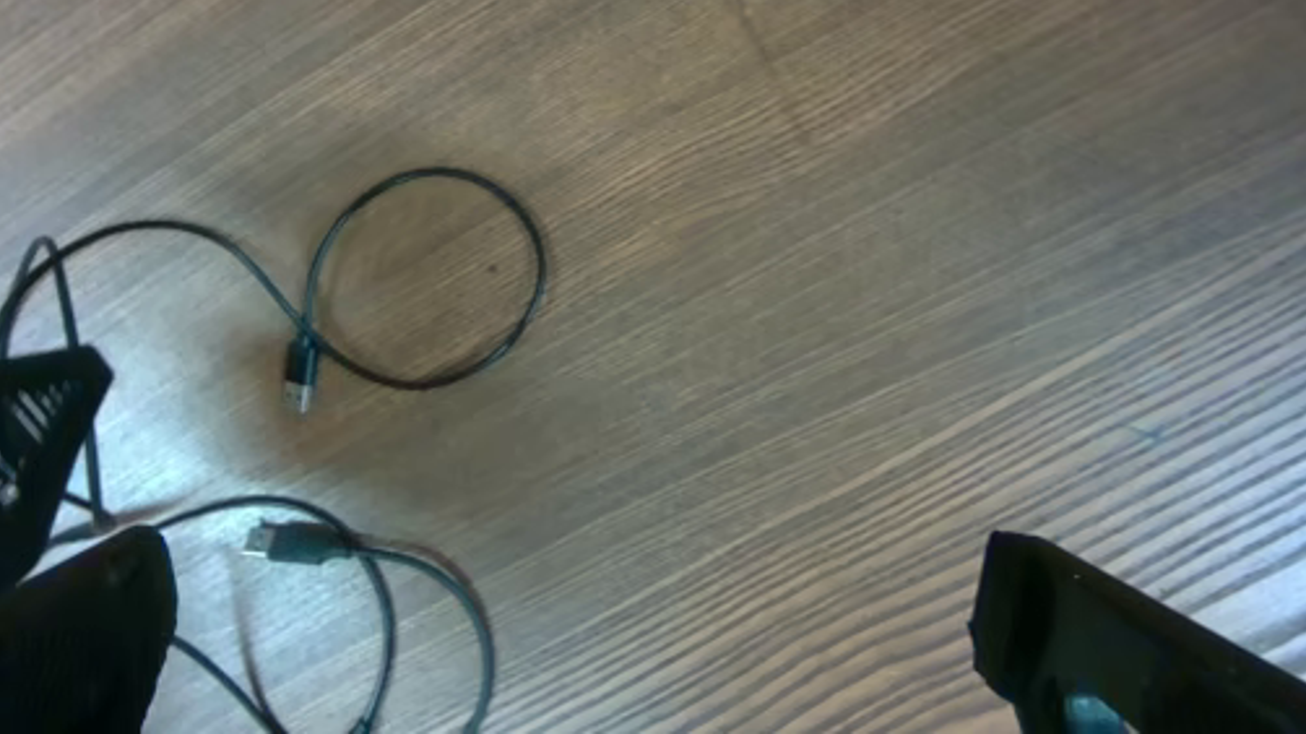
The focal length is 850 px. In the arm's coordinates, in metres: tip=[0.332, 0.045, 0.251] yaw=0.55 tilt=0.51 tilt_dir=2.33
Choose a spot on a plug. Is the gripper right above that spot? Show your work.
Plug: at (300, 352)
Going straight down, the gripper lands at: (666, 390)
Gap right in the image ≈ -0.161 m
Gap up in the image ≈ 0.014 m
Image right, in the arm's axes = (cos(yaw), sin(yaw)) = (cos(0.55), sin(0.55)) = (0.853, 0.523)
Image up, in the arm's axes = (-sin(yaw), cos(yaw)) = (-0.523, 0.853)
Move = gap right × image right + gap up × image up = -0.161 × (0.853, 0.523) + 0.014 × (-0.523, 0.853) = (-0.145, -0.072) m
Target = tip + move = (0.332, 0.045) + (-0.145, -0.072) = (0.187, -0.027) m
Distance to move = √((-0.145)² + (-0.072)²) = 0.162 m
Lined up (within 0.02 m)? 0.162 ≥ 0.02, so no
